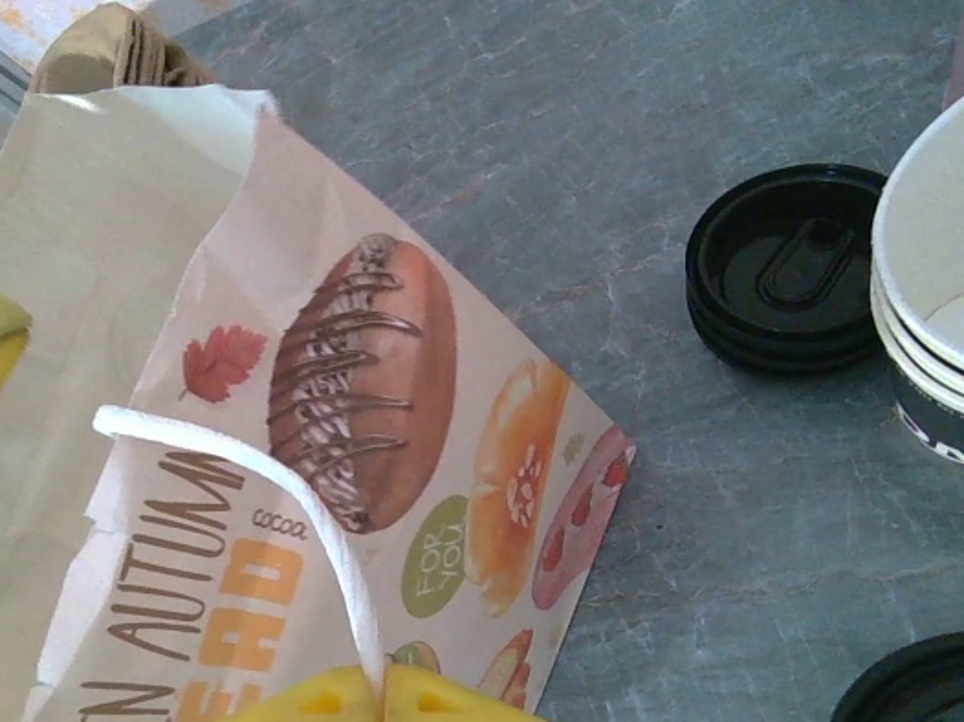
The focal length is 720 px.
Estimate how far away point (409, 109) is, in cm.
50.0
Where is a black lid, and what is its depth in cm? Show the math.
Position in the image: (777, 255)
Opposite edges: (780, 370), (787, 169)
Size in the image = sqrt((787 - 780)^2 + (370 - 169)^2) = 201 px
Physical size ≈ 8.9 cm
Depth = focal length * physical size / size in the image = 720 * 8.9 / 201 = 31.9 cm
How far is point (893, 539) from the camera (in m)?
0.29
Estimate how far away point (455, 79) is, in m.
0.48
